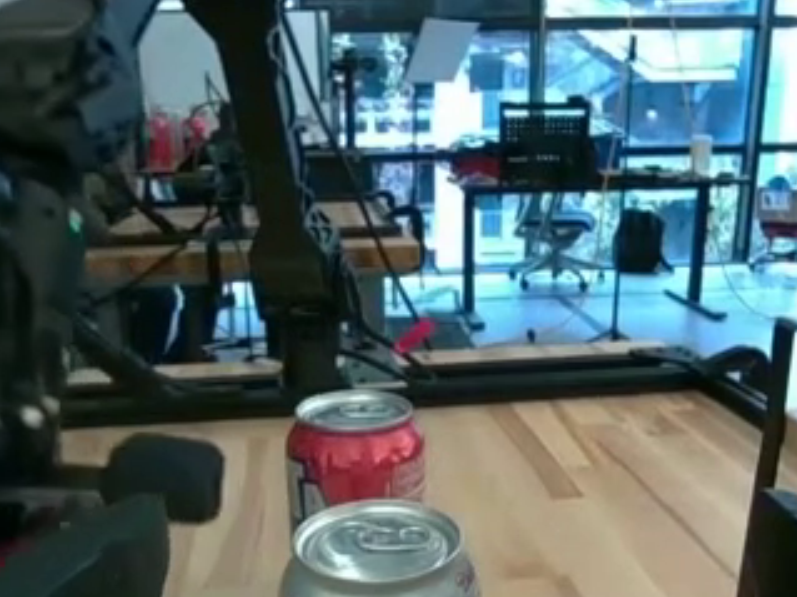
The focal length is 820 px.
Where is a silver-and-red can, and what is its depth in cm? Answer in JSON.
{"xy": [358, 460], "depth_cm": 35.6}
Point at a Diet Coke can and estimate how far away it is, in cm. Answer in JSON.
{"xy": [381, 578], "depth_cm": 23.5}
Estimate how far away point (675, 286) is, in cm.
380.1
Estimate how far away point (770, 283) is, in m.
3.887
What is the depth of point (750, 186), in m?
3.878
